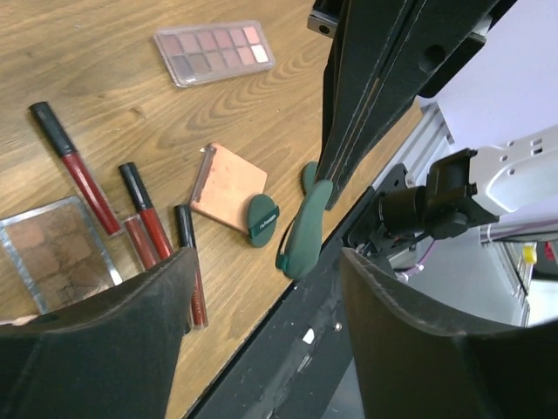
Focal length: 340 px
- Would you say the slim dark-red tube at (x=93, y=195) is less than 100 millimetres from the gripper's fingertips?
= No
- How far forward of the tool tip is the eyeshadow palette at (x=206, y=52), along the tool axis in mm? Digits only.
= 250
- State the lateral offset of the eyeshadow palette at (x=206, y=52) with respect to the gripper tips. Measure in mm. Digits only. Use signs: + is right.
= -67
